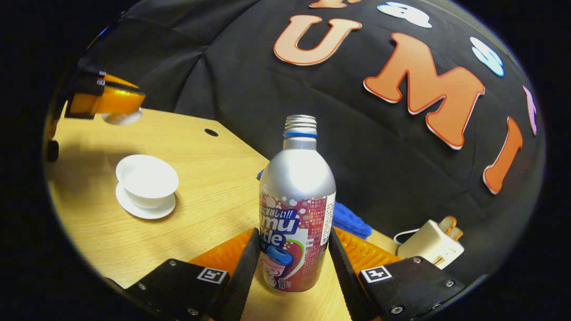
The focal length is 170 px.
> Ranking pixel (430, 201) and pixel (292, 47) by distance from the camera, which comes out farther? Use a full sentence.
Checking pixel (430, 201) against pixel (292, 47), the farther from the camera turns out to be pixel (292, 47).
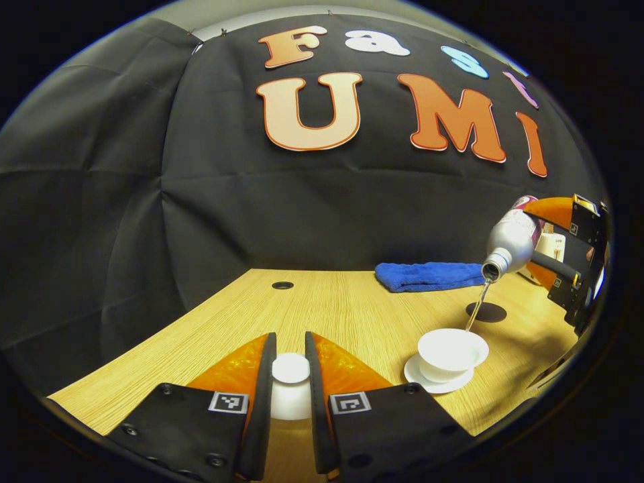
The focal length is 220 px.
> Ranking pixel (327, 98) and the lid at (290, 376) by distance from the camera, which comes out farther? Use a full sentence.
Checking pixel (327, 98) against the lid at (290, 376), the farther from the camera turns out to be pixel (327, 98).
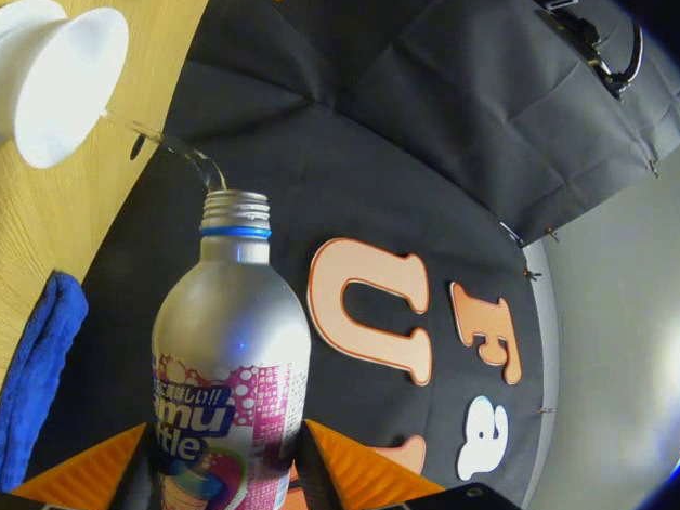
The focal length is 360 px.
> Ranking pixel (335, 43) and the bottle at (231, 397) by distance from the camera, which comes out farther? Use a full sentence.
Checking pixel (335, 43) against the bottle at (231, 397), the farther from the camera turns out to be pixel (335, 43).
